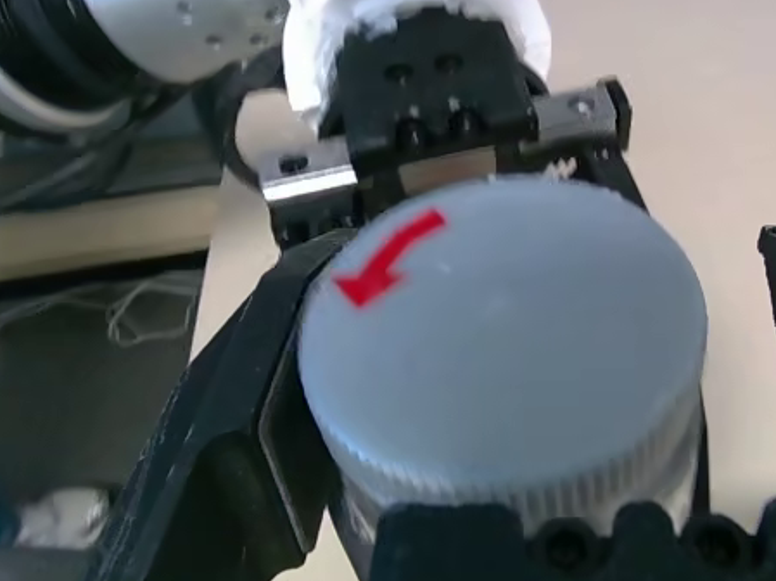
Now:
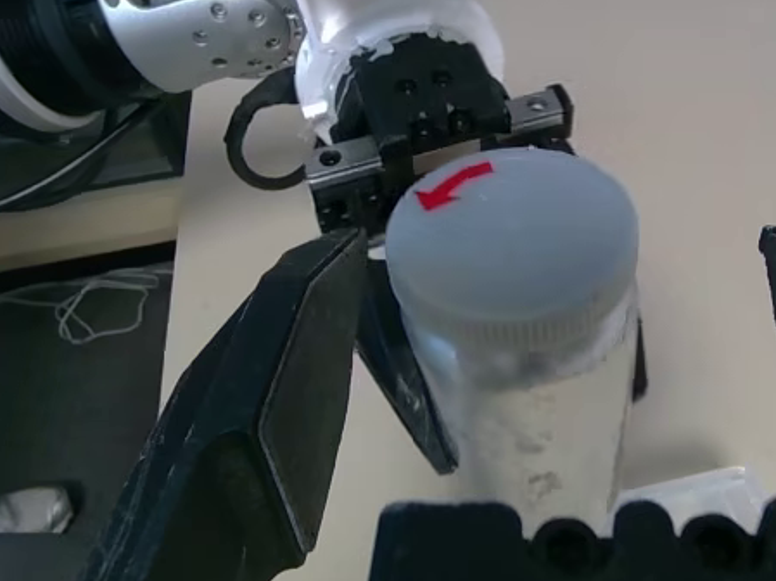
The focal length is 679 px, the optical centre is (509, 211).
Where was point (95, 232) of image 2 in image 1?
[147, 235]
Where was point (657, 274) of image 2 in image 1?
[722, 305]
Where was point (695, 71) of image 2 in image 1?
[766, 81]
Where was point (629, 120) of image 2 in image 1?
[692, 132]
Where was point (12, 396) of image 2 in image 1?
[61, 396]
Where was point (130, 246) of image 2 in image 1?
[179, 250]
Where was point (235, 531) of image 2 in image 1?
on the gripper
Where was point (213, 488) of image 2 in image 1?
on the gripper
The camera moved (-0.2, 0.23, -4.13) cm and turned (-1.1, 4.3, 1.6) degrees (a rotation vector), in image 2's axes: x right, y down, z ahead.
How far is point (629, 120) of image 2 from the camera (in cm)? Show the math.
In image 1: (692, 132)
Lens distortion: small
Corrected for the turn = (692, 132) rotated by (1.1, -4.3, -1.6) degrees = (636, 116)
Shift in x = 636 − 629 = 7 px, too small to triangulate
Estimated depth ≈ 54.3 cm
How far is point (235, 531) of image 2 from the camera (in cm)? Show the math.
In image 1: it moves with the camera, so can't triangulate
Estimated depth ≈ 7.5 cm
